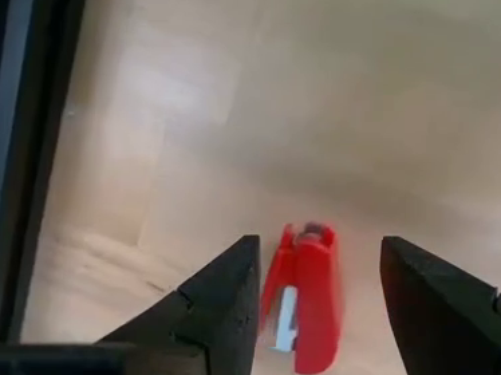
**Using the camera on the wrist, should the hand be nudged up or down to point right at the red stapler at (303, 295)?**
Down.

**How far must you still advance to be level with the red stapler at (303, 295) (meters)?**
About 0.006 m.

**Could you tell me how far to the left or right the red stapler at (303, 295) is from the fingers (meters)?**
Left by 0.003 m.

